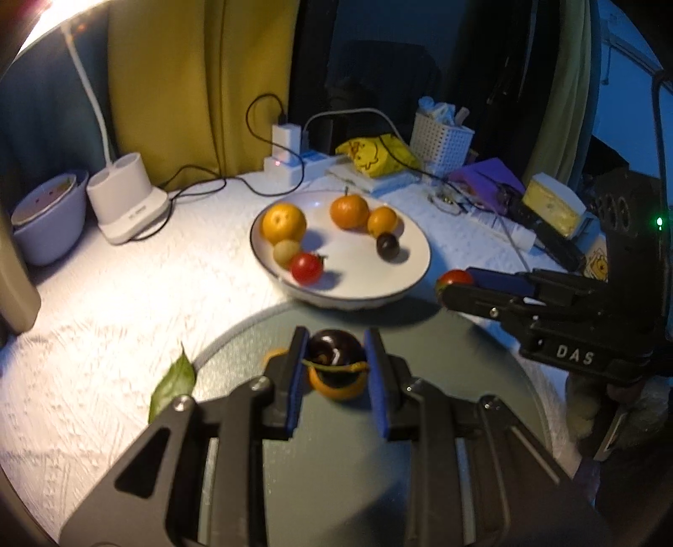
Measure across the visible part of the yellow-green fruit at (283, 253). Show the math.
True span ≈ 2.5 cm
Edges: (277, 263), (293, 240)
Apparent span = √((293 − 277)² + (263 − 240)²) = 28 px
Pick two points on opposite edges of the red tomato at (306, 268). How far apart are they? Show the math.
True span ≈ 2.7 cm
Edges: (290, 268), (323, 268)
Apparent span = 323 − 290 = 33 px
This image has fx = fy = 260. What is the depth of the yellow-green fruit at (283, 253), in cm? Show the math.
Distance = focal length × true span / apparent span = 260 × 2.5 / 28 = 23.2 cm
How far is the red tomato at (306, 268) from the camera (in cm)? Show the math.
Distance = focal length × true span / apparent span = 260 × 2.7 / 33 = 21.3 cm
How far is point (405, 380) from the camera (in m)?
0.083
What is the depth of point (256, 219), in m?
0.245
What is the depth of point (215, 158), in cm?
34.7
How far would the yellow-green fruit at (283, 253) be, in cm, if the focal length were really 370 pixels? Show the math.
Distance = focal length × true span / apparent span = 370 × 2.5 / 28 = 33.0 cm
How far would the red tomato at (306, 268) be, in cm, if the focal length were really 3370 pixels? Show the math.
Distance = focal length × true span / apparent span = 3370 × 2.7 / 33 = 275.7 cm
